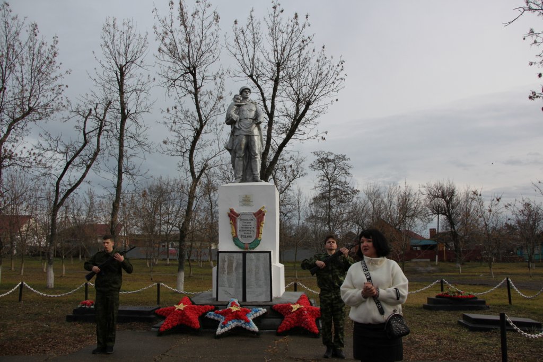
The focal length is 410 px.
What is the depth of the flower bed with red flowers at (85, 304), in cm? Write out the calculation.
Opposite edges: (78, 305), (94, 305)
Physical size ≈ 33.8 cm
Size in pixels = 94 - 78 = 16 px
Depth = focal length × physical size / size in pixels = 410 × 33.8 / 16 = 866.1 cm
